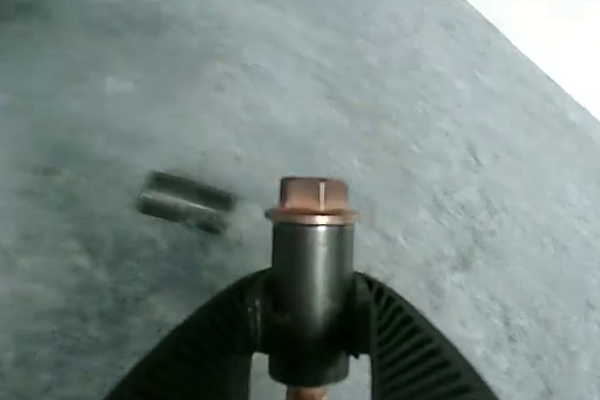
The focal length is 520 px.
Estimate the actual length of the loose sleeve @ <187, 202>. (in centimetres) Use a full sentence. Measured along its longest side, the loose sleeve @ <187, 202> is about 3.3 cm.
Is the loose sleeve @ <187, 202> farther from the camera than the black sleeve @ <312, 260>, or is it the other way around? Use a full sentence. Comparing the loose sleeve @ <187, 202> with the black sleeve @ <312, 260>, the object at greater depth is the loose sleeve.
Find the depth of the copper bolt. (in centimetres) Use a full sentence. In this image, the depth of the copper bolt is roughly 11.8 cm.
